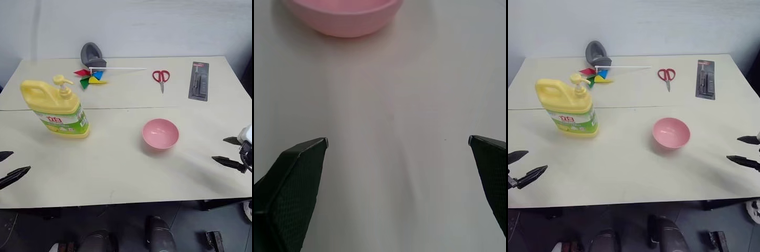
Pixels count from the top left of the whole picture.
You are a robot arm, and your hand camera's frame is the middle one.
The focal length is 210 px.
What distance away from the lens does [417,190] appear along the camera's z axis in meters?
0.177

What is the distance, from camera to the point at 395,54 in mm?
228

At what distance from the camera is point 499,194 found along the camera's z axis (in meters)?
0.074

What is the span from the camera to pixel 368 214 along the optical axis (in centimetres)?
16.8

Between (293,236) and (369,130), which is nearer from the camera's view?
(293,236)

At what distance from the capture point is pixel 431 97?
0.696 ft

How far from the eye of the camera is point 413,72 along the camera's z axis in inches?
8.71

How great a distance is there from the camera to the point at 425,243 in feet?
0.532

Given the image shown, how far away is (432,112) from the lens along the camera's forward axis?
0.206 meters

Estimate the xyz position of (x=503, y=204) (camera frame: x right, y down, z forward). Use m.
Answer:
(0.044, 0.028, 0.072)

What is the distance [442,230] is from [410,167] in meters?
0.057

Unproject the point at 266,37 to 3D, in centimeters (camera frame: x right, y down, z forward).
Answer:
(-12.0, -9.3, 22.4)

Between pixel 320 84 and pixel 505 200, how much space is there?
0.607 feet

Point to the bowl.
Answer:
(344, 15)

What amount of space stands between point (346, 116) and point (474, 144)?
0.418ft

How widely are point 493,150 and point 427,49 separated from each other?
0.184 m

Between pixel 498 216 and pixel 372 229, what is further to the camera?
pixel 372 229

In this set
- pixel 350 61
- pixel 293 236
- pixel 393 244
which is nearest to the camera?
pixel 293 236
